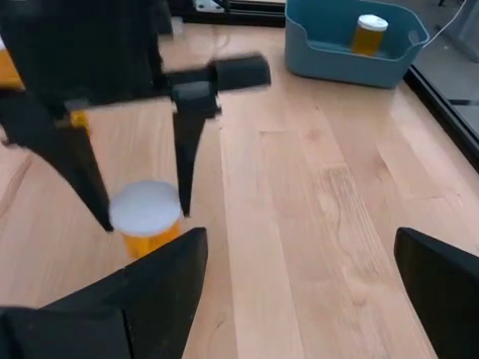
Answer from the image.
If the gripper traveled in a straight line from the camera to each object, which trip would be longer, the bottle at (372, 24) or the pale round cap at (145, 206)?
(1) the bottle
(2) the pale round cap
(1)

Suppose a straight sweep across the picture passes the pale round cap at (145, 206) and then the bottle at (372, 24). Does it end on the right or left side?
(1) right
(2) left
(1)

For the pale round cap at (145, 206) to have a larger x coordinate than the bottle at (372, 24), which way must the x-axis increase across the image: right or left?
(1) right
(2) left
(2)

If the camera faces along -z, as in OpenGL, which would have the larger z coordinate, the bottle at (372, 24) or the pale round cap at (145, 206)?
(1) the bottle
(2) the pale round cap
(2)

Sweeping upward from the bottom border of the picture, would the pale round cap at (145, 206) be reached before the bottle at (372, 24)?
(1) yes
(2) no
(1)

